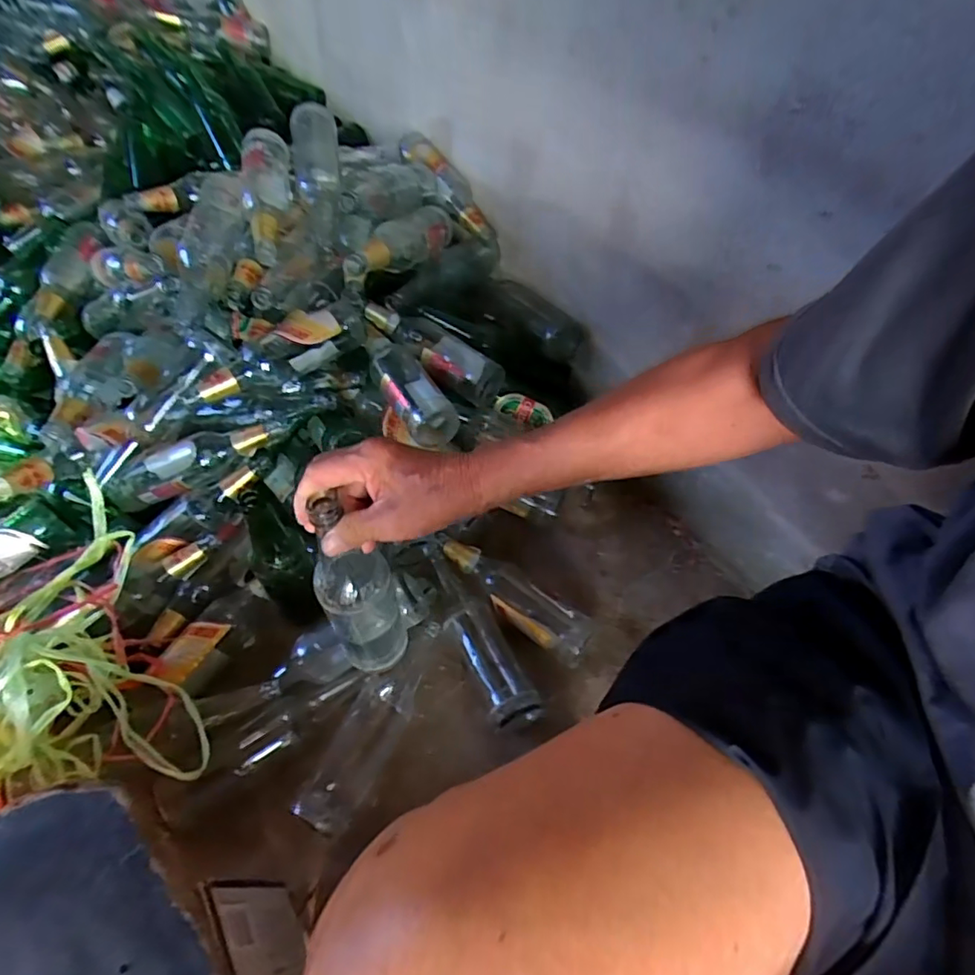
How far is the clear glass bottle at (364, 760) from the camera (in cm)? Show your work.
Edge pixels: (413, 670), (317, 831)
Physical size ≈ 22.5 cm
Size in pixels = √((413 - 317)² + (831 - 670)²) = 187 px
Focal length ≈ 560 px
Distance from the camera = focal length · physical size / size in pixels = 560 · 22.5 / 187 = 67.4 cm
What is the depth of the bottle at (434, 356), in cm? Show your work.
Edge pixels: (366, 304), (498, 393)
Physical size ≈ 24.5 cm
Size in pixels = √((498 - 366)² + (393 - 304)²) = 159 px
Distance from the camera = focal length · physical size / size in pixels = 560 · 24.5 / 159 = 86.3 cm
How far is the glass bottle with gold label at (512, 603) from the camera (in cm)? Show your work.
Edge pixels: (442, 546), (585, 645)
Physical size ≈ 24.2 cm
Size in pixels = √((585 - 442)² + (645 - 546)²) = 174 px
Distance from the camera = focal length · physical size / size in pixels = 560 · 24.2 / 174 = 77.9 cm
